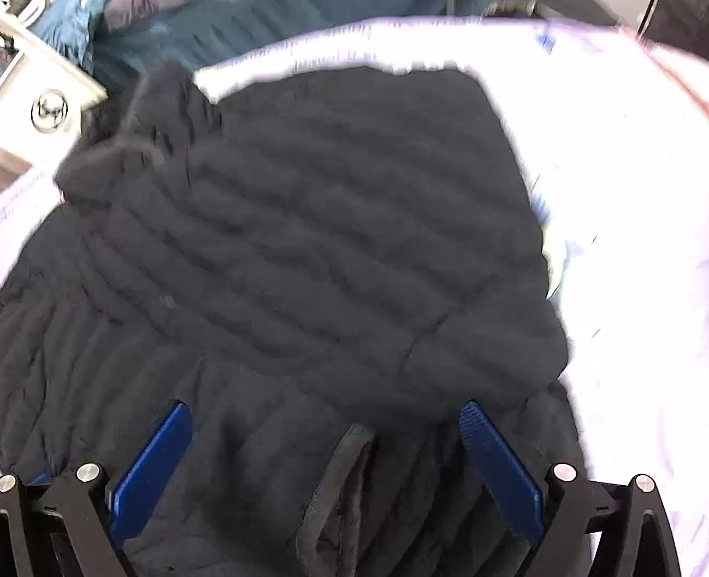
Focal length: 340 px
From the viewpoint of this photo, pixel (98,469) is 58 millimeters away.
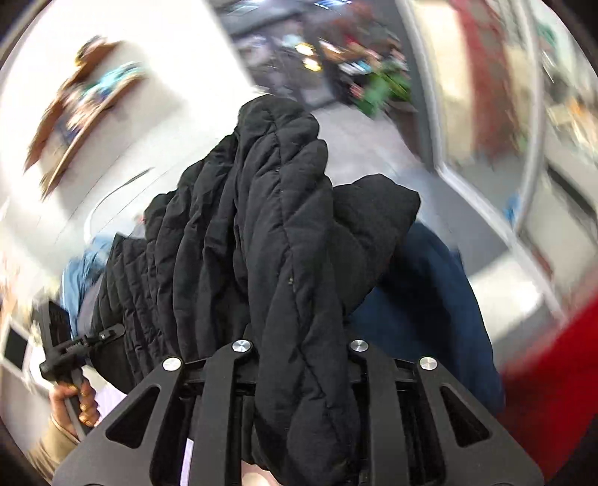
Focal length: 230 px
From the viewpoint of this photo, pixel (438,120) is 1162 millimeters away.
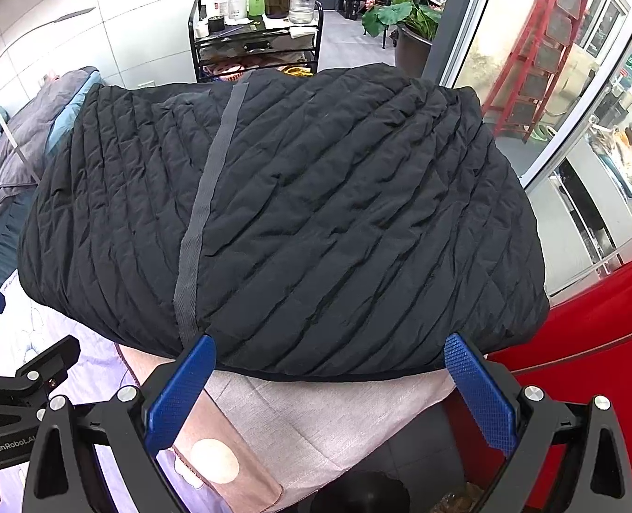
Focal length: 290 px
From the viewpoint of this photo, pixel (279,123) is 209 millimeters away.
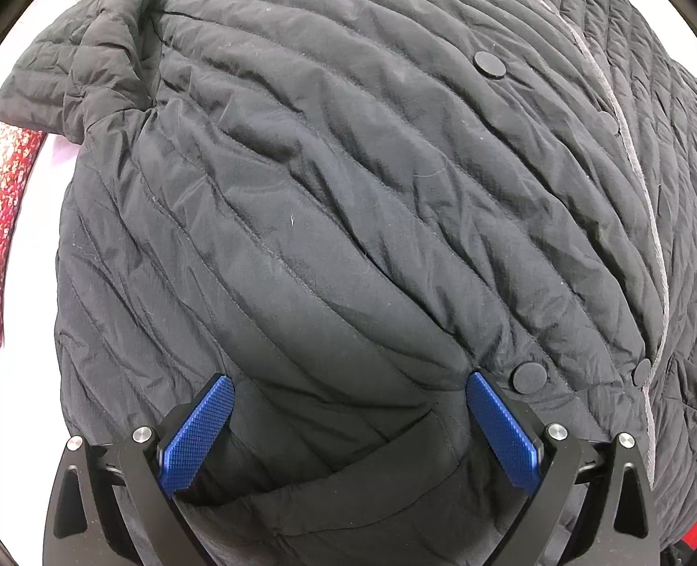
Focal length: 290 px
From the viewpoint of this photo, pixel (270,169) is 102 millimeters away.
